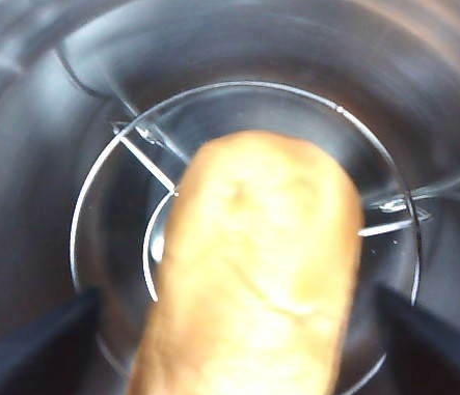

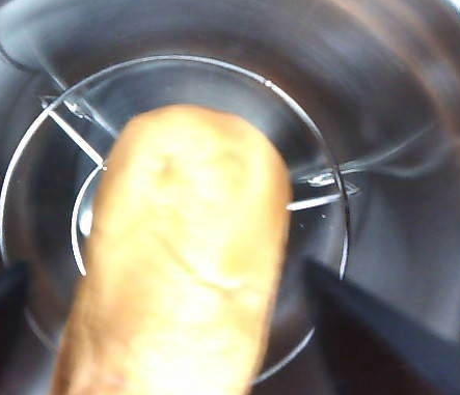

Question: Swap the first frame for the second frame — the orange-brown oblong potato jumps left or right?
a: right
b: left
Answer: b

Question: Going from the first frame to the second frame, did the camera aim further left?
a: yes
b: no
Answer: b

